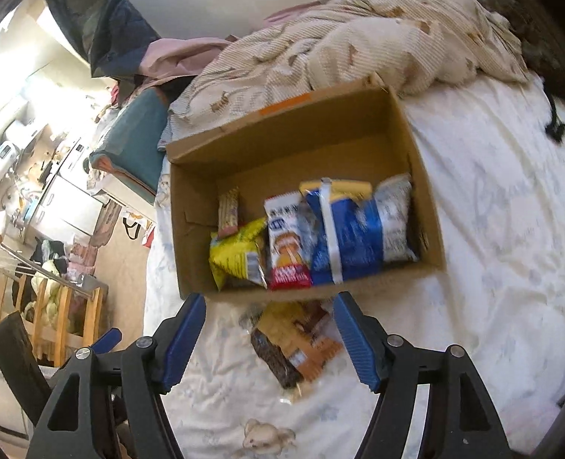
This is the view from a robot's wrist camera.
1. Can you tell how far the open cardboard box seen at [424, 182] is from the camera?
about 17.0 centimetres
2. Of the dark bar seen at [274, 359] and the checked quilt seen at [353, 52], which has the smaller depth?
the dark bar
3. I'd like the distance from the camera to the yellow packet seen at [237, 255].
about 25.8 centimetres
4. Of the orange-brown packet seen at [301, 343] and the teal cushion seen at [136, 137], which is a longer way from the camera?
the teal cushion
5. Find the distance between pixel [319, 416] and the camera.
about 19.3 centimetres
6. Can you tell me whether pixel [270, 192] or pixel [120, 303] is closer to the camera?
pixel [270, 192]
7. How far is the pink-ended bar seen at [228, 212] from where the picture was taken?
about 30.9 centimetres
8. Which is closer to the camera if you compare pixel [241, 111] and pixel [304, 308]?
pixel [304, 308]
